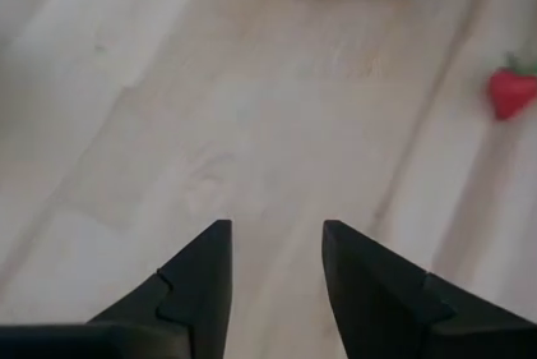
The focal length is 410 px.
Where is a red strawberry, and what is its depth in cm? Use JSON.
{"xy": [513, 88], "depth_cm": 27.4}
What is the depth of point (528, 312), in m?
0.26
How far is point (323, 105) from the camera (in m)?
0.29
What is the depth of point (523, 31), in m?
0.31
